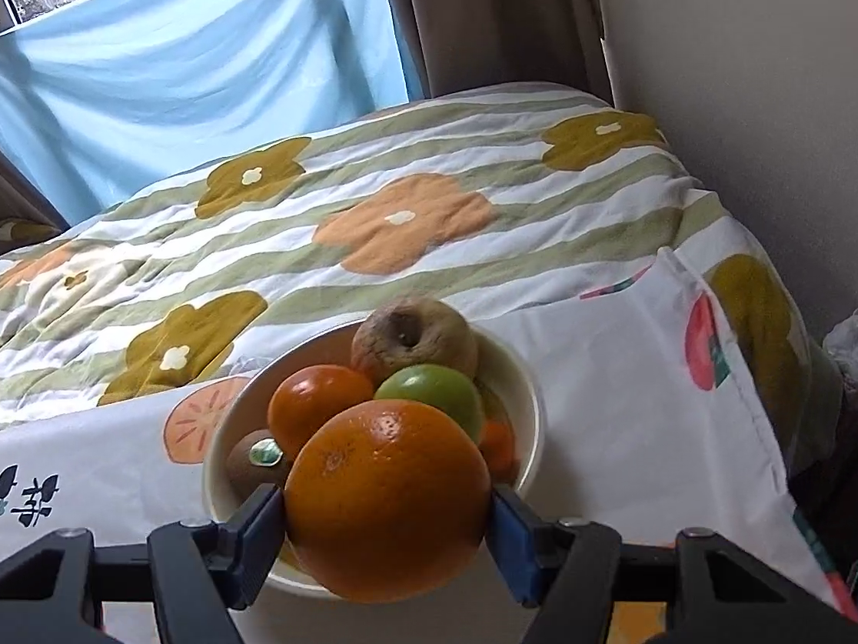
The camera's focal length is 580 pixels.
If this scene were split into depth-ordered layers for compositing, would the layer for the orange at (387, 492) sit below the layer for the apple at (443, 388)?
no

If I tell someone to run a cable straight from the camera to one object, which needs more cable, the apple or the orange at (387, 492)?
the apple

